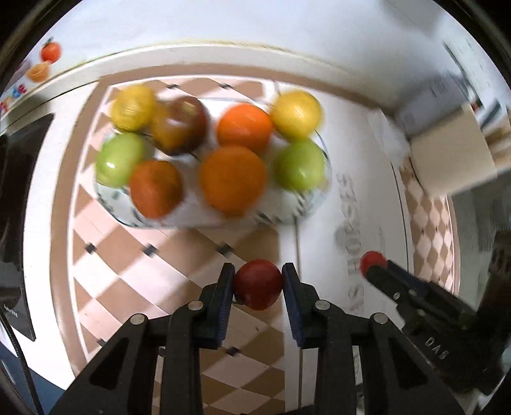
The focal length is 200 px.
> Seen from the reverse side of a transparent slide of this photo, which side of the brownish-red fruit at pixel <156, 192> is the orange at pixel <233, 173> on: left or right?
Left.
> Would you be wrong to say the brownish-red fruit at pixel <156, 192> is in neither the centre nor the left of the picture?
Yes.
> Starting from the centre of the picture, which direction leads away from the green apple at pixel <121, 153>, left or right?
Right.
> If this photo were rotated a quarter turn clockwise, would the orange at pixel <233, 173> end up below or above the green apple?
Below.
